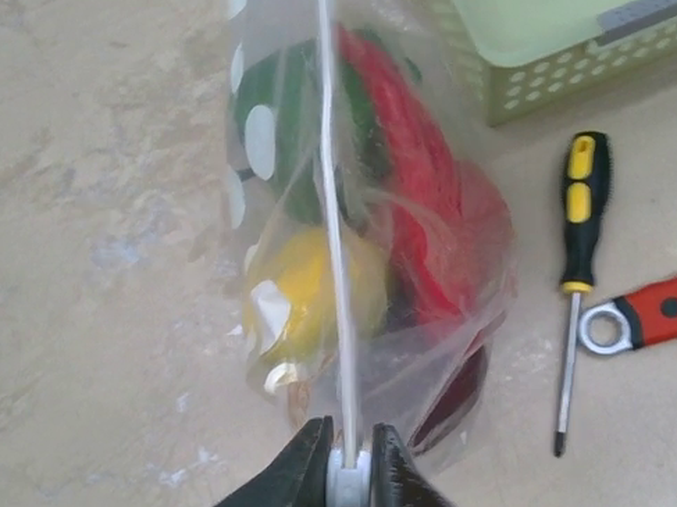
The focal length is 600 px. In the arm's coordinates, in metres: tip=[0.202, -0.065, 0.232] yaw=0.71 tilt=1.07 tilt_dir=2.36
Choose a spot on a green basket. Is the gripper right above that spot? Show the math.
Green basket: at (520, 71)
Where the gripper would land: (418, 452)
Offset right in the picture ≈ 0.065 m
Offset up in the picture ≈ 0.213 m
Picture right, in the arm's axes = (cos(yaw), sin(yaw)) = (cos(0.71), sin(0.71)) = (0.758, 0.652)
Picture up, in the arm's axes = (-sin(yaw), cos(yaw)) = (-0.652, 0.758)
Move = offset right × picture right + offset up × picture up = 0.065 × (0.758, 0.652) + 0.213 × (-0.652, 0.758) = (-0.090, 0.204) m
Goal = tip + move = (0.202, -0.065) + (-0.090, 0.204) = (0.112, 0.139) m
Distance to move = √((-0.090)² + 0.204²) = 0.223 m
Lined up (within 0.02 m)? 0.223 ≥ 0.02, so no
